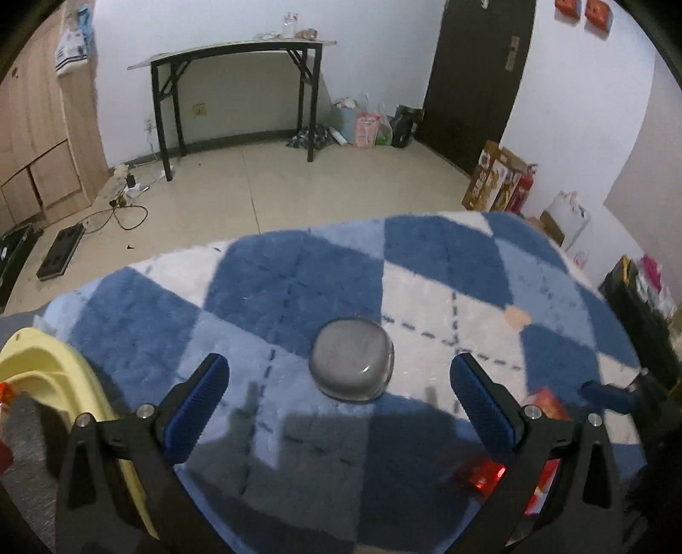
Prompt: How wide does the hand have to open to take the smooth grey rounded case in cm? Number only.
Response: 5.0

